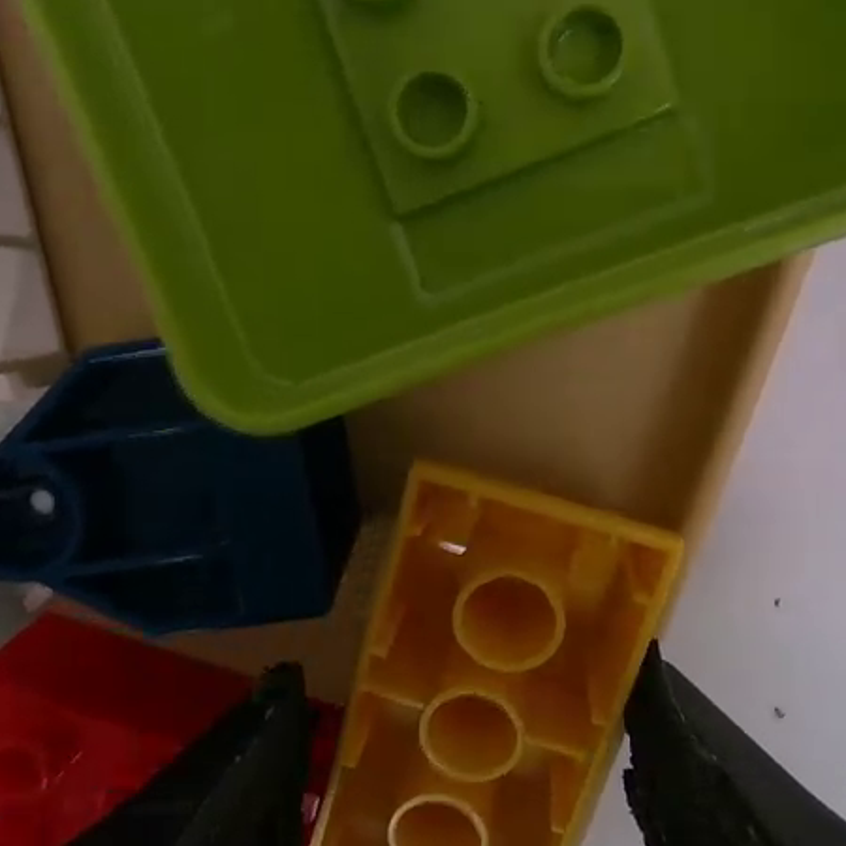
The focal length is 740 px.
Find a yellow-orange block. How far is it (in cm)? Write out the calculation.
Pixel: (470, 736)
Opposite edges: (359, 670), (617, 741)
Apparent size = sqrt((617 - 359)^2 + (741 - 670)^2) = 268 px
Real size ≈ 3.3 cm
Distance = focal length * real size / apparent size = 740 * 3.3 / 268 = 9.1 cm
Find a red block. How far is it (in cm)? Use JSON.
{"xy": [51, 754], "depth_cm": 9.9}
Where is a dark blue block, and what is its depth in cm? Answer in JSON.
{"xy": [200, 499], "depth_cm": 8.1}
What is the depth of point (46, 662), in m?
0.10
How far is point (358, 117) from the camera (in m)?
0.07
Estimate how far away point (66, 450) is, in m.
0.08
